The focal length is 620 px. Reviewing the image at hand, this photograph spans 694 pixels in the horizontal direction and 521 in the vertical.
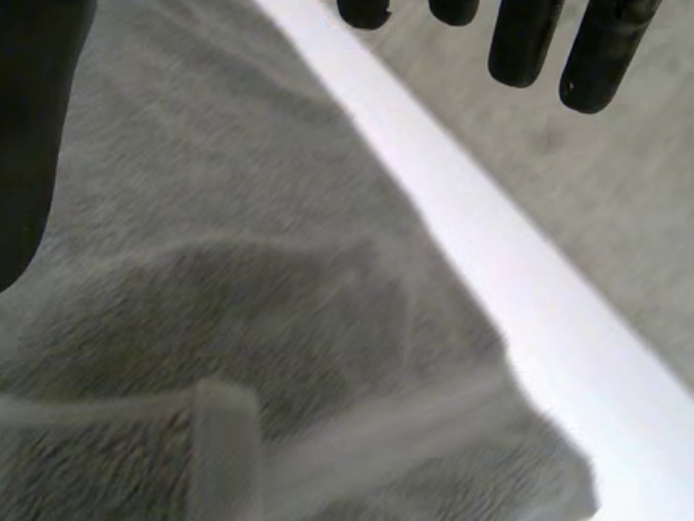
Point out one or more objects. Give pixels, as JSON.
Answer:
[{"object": "towel", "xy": [237, 324]}]

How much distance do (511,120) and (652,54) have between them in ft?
0.462

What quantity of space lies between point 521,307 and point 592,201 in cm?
17.5

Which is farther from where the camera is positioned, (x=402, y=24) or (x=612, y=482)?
(x=402, y=24)

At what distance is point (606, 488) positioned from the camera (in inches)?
16.08

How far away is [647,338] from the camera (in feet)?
2.052

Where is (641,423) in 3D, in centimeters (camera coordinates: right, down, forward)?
(23.7, 13.1, 50.9)

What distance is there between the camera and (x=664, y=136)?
22.51 inches

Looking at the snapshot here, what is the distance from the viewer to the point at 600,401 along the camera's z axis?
0.490m

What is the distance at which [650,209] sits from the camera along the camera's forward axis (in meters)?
0.594

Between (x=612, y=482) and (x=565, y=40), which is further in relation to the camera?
(x=565, y=40)

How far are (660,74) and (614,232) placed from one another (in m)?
0.154

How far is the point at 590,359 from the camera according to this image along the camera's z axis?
531 millimetres

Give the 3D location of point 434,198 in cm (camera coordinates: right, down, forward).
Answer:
(7.6, -5.5, 54.3)

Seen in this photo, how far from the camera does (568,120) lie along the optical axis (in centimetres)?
60.8

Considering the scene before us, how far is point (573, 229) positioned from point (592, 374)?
0.176 meters

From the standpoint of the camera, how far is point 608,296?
0.633 metres
